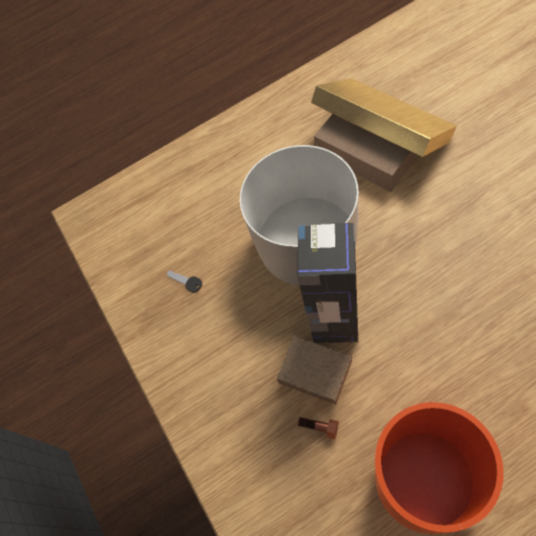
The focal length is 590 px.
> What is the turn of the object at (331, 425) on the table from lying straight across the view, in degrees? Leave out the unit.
15
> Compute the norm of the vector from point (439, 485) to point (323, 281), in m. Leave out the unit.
0.22
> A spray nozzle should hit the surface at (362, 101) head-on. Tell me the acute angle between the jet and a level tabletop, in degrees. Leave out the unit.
54
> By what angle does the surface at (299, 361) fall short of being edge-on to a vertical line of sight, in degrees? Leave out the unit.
90
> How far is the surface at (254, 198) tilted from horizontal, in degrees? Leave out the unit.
89
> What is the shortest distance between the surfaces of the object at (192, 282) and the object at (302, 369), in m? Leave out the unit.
0.13
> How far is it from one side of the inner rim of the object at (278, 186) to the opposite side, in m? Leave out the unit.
0.11
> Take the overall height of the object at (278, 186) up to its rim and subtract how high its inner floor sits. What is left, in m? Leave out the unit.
0.09
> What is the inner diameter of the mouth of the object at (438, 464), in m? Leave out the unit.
0.09
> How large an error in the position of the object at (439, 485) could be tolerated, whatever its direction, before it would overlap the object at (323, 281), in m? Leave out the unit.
0.10
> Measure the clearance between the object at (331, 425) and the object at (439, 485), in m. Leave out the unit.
0.04
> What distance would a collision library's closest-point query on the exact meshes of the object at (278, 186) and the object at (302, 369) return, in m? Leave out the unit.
0.06
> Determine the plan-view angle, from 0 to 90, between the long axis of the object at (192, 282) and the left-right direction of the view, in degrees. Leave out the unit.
30
